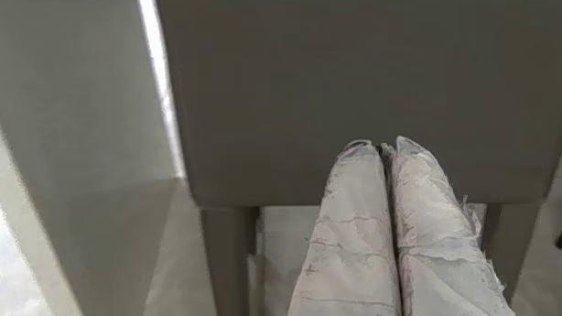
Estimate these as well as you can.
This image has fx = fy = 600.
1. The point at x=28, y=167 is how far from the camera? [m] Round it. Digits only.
0.75
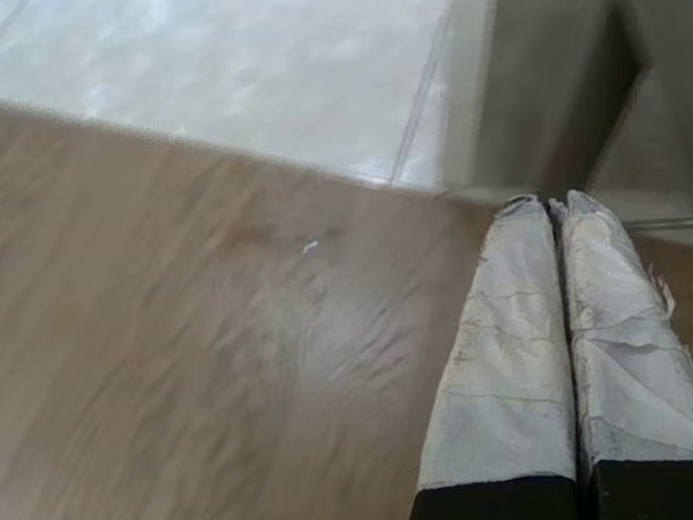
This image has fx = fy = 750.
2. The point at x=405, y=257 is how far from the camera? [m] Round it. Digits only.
0.97
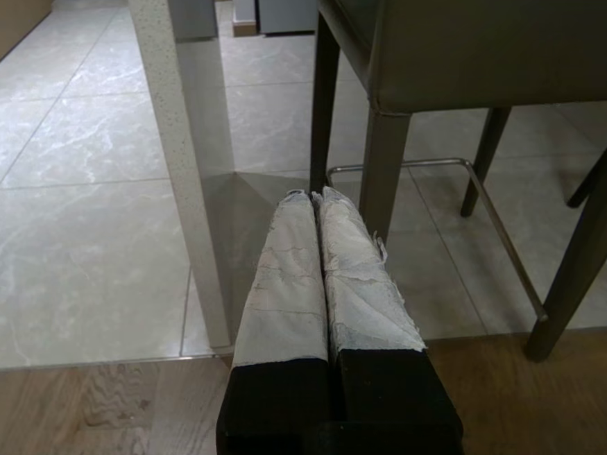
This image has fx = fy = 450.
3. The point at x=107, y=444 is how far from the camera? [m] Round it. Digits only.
0.75
